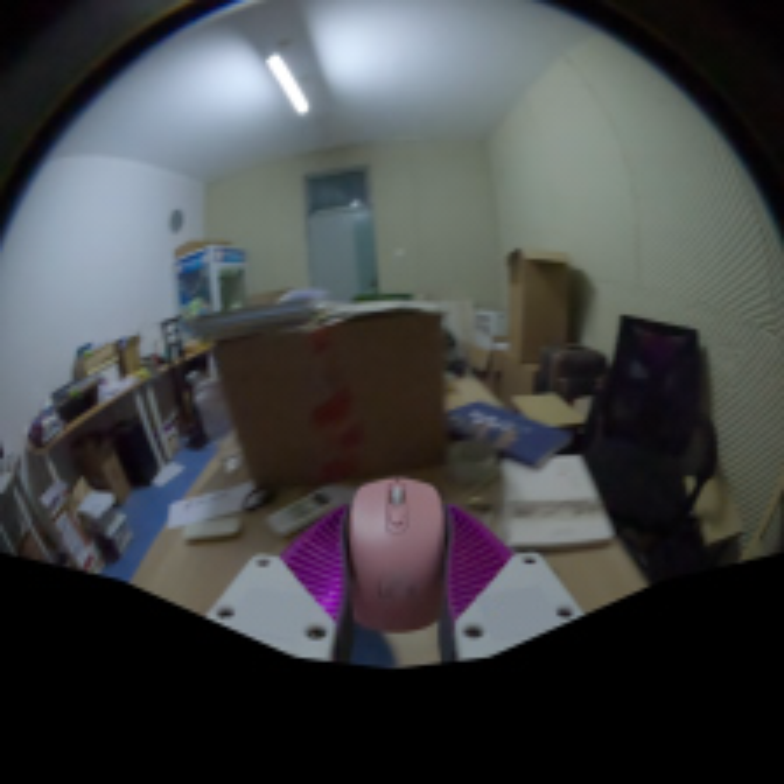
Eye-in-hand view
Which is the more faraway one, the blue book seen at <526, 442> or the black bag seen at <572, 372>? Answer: The black bag
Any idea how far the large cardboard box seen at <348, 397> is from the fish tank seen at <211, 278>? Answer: 322.1 centimetres
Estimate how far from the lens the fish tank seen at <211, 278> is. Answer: 279.0 centimetres
